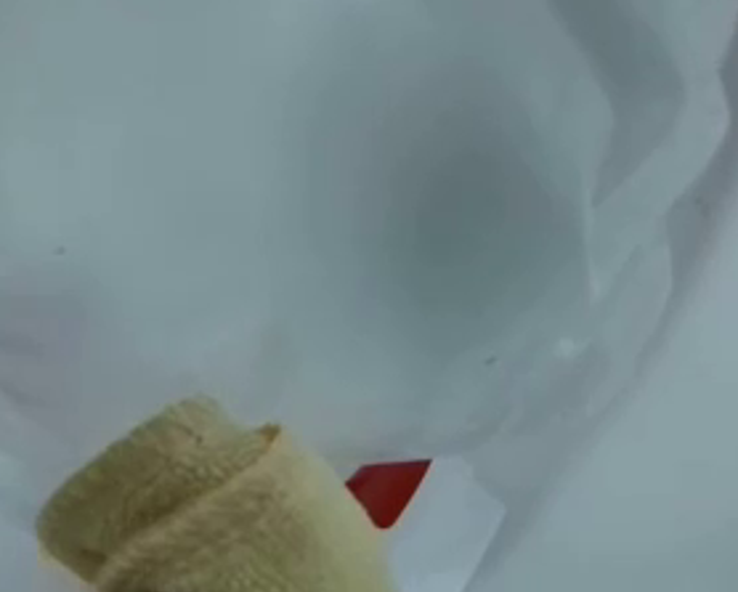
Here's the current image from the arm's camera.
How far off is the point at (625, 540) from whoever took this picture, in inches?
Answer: roughly 8.0 in
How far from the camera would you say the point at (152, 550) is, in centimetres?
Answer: roughly 5.8 cm
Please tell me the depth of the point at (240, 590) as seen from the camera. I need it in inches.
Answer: roughly 2.2 in
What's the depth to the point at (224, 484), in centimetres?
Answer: roughly 6.6 cm
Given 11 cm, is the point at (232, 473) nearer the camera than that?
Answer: yes
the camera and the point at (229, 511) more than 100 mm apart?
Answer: no
